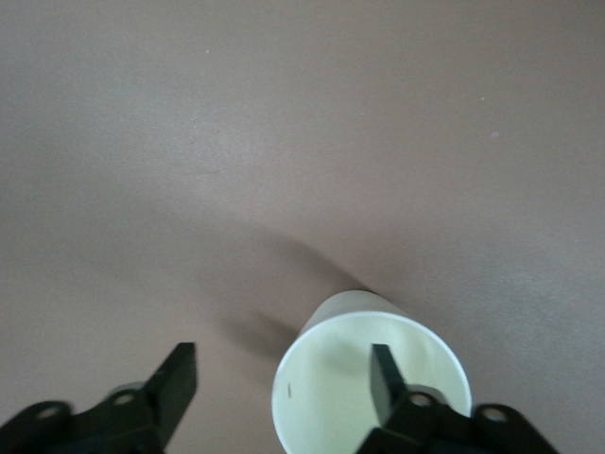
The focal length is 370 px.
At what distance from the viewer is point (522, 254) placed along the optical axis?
0.710 ft

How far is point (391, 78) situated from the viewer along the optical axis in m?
0.213

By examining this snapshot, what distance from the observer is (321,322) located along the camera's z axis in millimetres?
146

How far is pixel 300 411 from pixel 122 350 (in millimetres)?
132

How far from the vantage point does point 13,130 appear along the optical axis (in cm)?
22.6

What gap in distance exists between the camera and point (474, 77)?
0.691 ft

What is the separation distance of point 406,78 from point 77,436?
221 millimetres

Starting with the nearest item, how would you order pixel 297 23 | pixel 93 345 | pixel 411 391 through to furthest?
pixel 411 391 → pixel 297 23 → pixel 93 345

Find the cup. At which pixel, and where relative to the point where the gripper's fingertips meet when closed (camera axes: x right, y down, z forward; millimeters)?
(331, 397), offset (25, 30, 38)

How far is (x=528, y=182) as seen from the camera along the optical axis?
213 mm

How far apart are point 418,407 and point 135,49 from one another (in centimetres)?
23.8

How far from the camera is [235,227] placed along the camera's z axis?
0.734 feet

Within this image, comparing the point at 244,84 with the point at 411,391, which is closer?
the point at 411,391

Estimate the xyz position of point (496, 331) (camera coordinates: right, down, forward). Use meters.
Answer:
(0.116, 0.061, 0.220)

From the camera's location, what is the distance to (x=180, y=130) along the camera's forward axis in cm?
22.1

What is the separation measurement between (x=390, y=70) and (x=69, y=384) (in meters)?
0.282

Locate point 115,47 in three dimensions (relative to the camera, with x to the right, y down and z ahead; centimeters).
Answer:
(-11.5, -11.1, 21.9)
